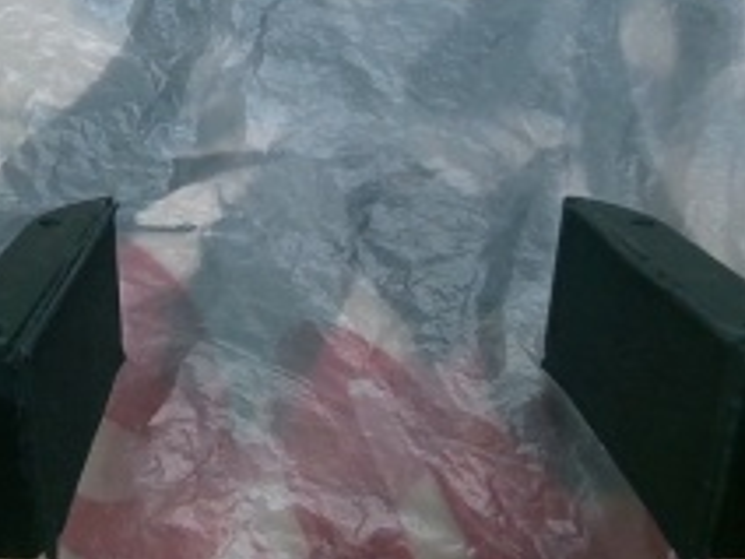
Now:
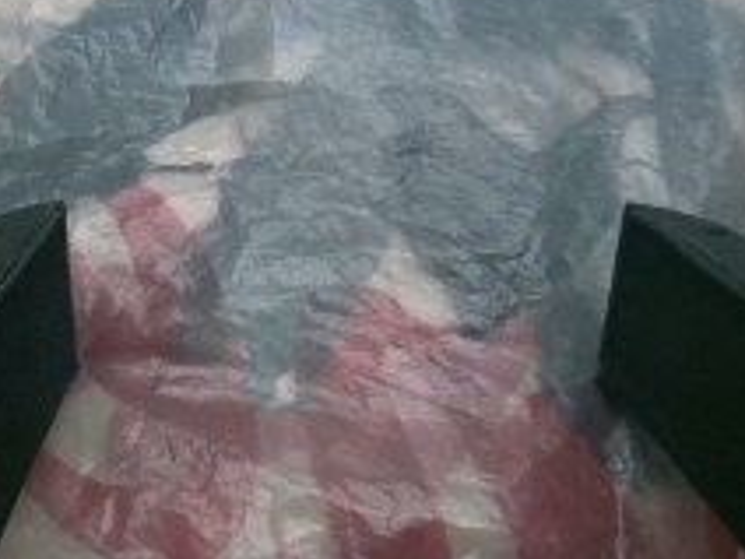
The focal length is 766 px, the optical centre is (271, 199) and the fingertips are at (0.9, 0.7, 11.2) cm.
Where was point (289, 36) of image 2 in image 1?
[259, 109]
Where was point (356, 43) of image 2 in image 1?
[317, 111]
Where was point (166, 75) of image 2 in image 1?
[153, 149]
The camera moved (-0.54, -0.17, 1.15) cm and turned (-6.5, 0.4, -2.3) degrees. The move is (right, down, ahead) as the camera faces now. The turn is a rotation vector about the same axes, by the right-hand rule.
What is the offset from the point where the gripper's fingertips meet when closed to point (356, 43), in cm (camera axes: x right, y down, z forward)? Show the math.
Match in image 1: (317, 111)
Lens distortion: small
Corrected for the turn = (317, 111) rotated by (6.5, -0.4, 2.3) degrees = (318, 23)
Shift in x = 318 − 356 = -38 px
Pixels from centre = 318 − 271 = 47 px
Depth = (focal length × move right − pixels from centre × move ahead) ÷ shift = (766 × (-0.54) − 47 × 1.15) ÷ (-38) = (-413.64 − 54.05) ÷ (-38) = -467.69 ÷ (-38) = 12.3 cm
Right of the camera = (x − centre x) × depth ÷ focal length = (356 − 271) × 12.3 ÷ 766 = 1.4 cm
Down from the camera = (y − centre y) × depth ÷ focal length = (43 − 199) × 12.3 ÷ 766 = -2.5 cm
Offset = (right, down, depth) − fingertips = (1.4, -2.5, 12.3) − (0.9, 0.7, 11.2) = (0.5, -3.2, 1.1) cm
Between the fingers? no
